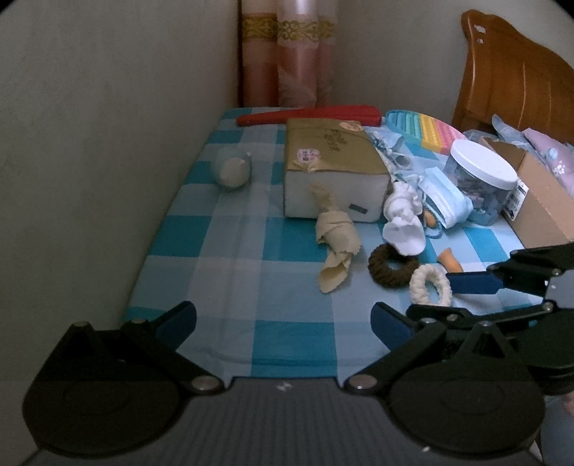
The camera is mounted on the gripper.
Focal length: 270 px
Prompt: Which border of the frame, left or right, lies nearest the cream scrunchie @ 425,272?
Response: Right

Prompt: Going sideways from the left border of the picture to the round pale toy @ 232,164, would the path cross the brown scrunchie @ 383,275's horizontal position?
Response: No

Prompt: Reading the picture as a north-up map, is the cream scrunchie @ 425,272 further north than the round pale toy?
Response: No

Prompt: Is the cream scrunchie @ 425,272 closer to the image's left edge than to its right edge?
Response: No

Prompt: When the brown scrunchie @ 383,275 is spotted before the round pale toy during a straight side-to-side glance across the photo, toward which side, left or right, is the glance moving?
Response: Left

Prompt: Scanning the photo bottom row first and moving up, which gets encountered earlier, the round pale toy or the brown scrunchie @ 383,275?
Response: The brown scrunchie

